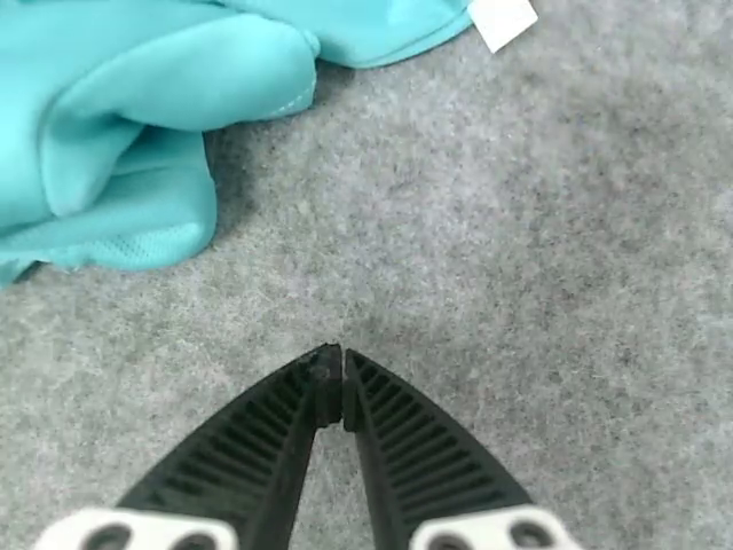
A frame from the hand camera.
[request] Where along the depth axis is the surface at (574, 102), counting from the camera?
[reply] 14.9 cm.
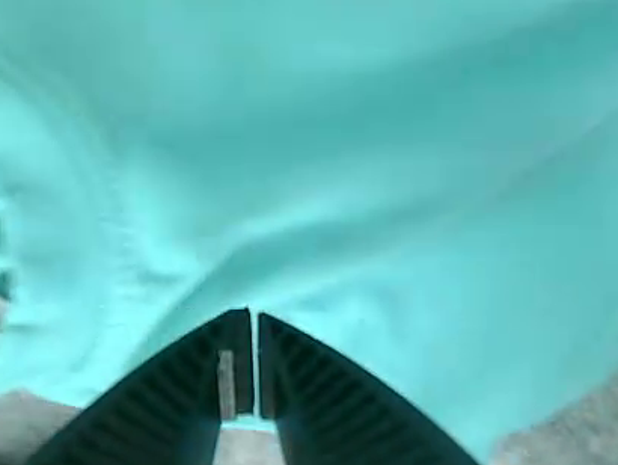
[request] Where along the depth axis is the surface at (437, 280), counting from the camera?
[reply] 17.3 cm.
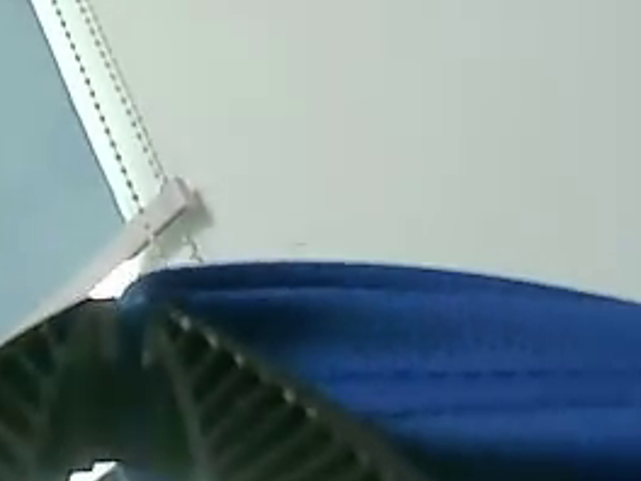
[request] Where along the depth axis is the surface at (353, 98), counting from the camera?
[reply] 88.5 cm.
